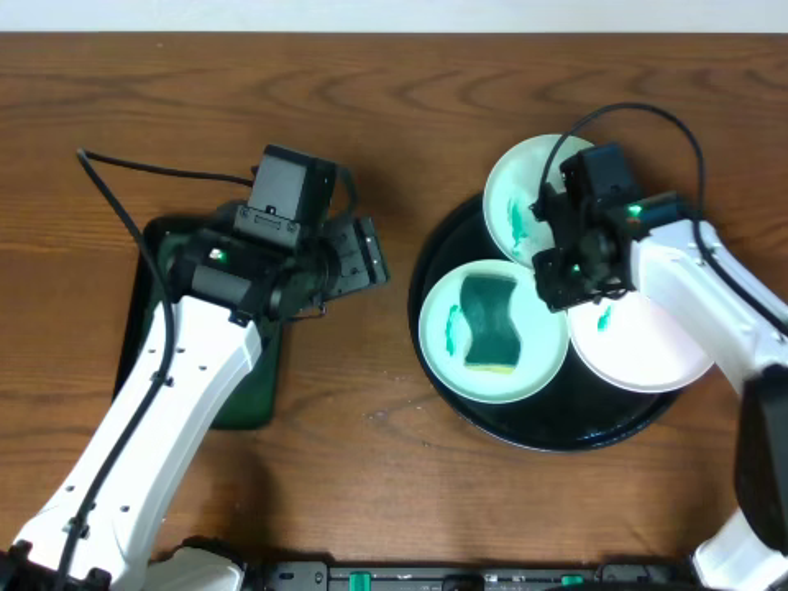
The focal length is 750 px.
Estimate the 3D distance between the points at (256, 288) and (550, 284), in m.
0.396
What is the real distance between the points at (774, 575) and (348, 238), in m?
0.438
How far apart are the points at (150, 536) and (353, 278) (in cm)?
29.5
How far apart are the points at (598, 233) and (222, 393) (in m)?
0.344
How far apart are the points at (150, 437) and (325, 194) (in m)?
0.230
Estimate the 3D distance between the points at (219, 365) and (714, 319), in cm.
34.0
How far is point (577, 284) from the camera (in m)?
0.785
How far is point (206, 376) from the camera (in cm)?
46.2
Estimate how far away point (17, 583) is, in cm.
43.4
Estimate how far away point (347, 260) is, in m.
0.668
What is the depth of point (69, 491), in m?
0.419
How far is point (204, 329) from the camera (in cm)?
47.6
